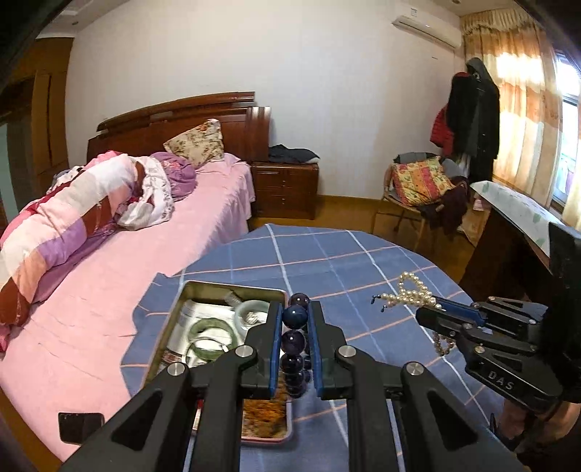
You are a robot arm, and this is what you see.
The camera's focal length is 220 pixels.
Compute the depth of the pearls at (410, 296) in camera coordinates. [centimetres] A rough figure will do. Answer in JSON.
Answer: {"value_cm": 17}
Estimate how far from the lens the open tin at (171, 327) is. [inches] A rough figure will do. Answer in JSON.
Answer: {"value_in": 9}
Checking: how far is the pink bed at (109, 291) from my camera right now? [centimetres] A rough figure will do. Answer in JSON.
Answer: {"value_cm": 48}
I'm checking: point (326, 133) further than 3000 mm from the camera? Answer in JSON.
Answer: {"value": false}
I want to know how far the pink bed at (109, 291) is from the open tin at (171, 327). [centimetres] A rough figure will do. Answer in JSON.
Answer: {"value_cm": 45}
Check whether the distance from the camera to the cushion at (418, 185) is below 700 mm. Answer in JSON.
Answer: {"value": false}
